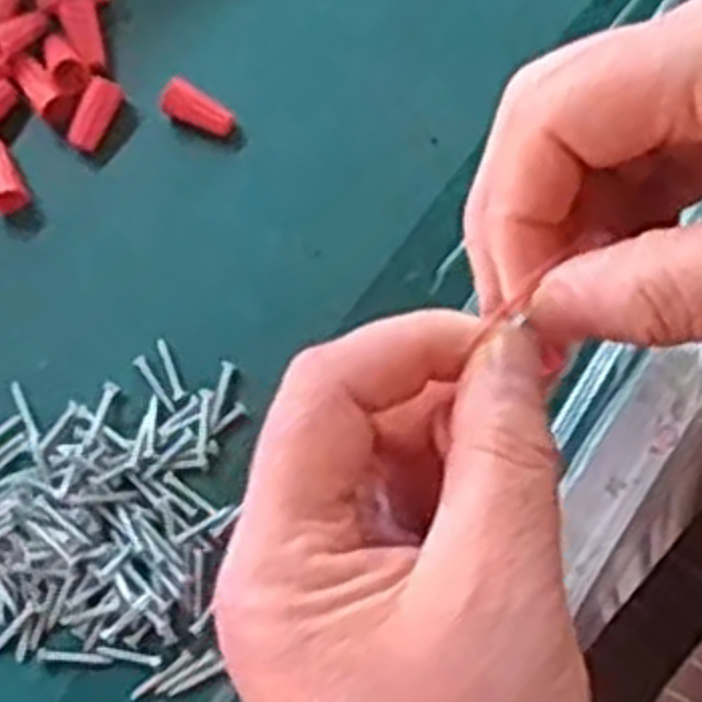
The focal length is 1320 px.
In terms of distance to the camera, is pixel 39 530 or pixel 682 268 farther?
pixel 39 530

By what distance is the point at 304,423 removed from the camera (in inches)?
10.02

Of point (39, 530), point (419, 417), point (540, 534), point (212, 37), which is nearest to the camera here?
point (540, 534)

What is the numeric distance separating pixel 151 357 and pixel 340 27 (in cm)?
12.3

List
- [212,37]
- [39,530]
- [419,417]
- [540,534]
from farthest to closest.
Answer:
[212,37] > [39,530] > [419,417] > [540,534]

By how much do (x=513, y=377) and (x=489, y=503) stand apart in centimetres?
2.9

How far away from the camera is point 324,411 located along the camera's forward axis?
0.838 feet

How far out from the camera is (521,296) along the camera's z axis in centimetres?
27.1

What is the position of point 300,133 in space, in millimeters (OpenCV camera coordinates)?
(-16, -69, 419)

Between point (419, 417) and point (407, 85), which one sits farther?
point (407, 85)

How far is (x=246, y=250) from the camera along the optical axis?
41.1 centimetres

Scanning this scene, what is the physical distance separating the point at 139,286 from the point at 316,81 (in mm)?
87

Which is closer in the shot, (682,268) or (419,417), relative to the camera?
(682,268)

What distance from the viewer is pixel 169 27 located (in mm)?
434

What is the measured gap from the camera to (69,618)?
1.273ft

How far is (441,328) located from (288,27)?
195 millimetres

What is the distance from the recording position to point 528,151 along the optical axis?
261 millimetres

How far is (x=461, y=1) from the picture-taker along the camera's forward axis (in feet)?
1.395

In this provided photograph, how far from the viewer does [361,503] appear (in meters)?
0.259

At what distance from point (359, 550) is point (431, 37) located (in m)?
0.222

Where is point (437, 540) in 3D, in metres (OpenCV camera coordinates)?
(0.016, 0.035, 0.246)

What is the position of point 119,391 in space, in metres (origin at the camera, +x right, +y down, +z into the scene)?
(-0.070, 0.012, 0.403)

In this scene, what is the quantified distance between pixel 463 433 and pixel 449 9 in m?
0.212
